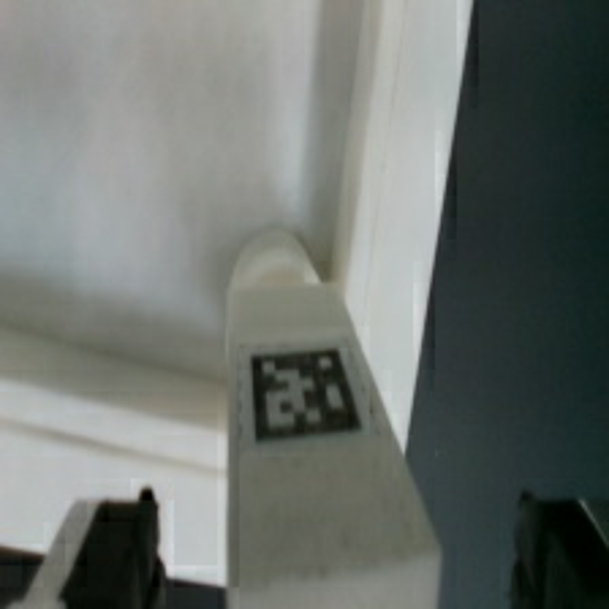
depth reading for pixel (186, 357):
6in
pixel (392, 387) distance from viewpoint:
6in
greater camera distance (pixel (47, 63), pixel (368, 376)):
pixel (47, 63)
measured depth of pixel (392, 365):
6in
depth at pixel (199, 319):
6in
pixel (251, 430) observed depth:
3in
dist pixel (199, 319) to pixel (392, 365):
3in
